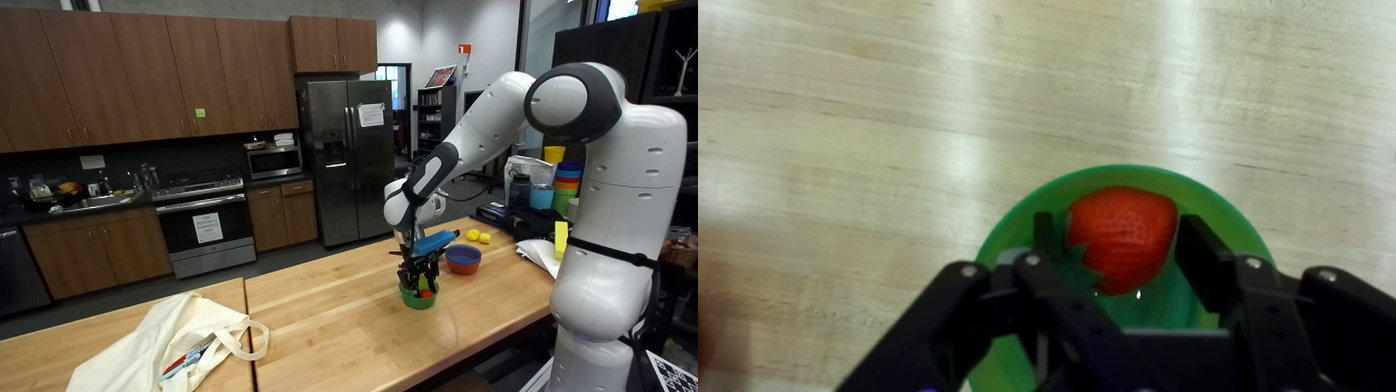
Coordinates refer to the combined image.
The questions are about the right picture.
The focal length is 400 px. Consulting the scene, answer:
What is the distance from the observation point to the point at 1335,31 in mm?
193

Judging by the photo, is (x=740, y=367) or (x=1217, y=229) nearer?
(x=1217, y=229)

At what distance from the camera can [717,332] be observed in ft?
0.642

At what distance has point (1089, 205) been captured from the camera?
0.163 meters

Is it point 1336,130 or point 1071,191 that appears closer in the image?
point 1071,191

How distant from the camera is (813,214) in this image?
0.195m

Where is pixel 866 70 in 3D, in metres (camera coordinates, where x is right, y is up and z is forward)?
(-0.088, 0.061, 0.194)

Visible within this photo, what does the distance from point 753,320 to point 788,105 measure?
10.6 centimetres

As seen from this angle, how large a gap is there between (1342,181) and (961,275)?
18.8cm

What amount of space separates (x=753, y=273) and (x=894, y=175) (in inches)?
3.32

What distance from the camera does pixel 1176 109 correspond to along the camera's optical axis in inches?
7.63

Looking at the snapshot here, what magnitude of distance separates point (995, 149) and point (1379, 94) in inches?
7.38

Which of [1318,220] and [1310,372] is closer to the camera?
[1310,372]

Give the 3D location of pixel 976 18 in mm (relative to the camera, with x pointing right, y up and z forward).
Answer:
(-35, 86, 194)

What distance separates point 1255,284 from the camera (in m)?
0.109

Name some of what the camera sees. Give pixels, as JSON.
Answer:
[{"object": "green bowl", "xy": [1219, 217]}]

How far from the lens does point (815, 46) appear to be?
0.194m

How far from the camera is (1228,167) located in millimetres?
194
